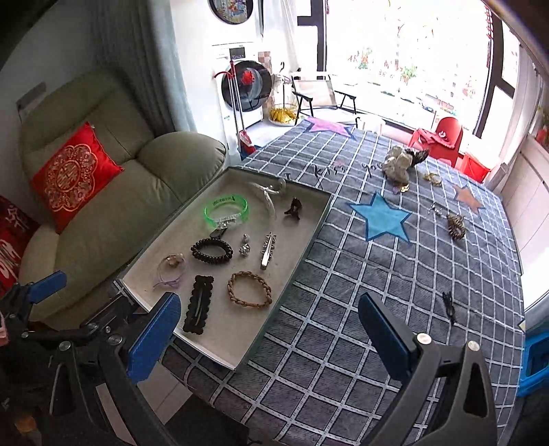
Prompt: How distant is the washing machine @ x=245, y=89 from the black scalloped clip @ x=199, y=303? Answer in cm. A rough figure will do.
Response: Just about 186 centimetres.

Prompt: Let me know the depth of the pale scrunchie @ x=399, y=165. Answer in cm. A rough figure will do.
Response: 39 centimetres.

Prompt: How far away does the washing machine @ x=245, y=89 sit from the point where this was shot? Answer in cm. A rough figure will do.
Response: 152 centimetres, roughly.

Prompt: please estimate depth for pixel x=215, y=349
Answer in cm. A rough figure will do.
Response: Close to 22 centimetres.

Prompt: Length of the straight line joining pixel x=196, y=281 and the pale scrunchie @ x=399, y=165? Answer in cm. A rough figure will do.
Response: That's roughly 46 centimetres.

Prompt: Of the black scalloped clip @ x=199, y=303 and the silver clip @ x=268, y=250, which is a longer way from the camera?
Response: The silver clip, I'd say.

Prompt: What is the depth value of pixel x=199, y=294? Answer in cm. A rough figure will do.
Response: Close to 26 centimetres.

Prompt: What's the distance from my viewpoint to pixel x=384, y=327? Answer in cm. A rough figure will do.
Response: Approximately 8 centimetres.

